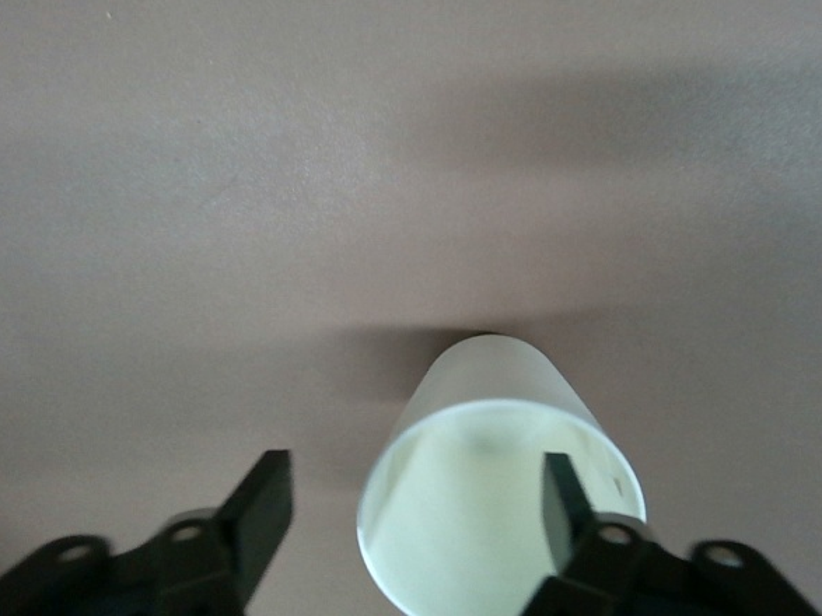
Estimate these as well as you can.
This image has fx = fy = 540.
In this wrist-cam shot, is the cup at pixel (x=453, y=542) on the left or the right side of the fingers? Hmm, right.
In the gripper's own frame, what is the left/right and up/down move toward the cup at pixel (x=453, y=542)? Shift 1.1 cm right and 2.2 cm down.
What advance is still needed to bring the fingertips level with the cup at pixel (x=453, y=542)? 1.0 cm or so.
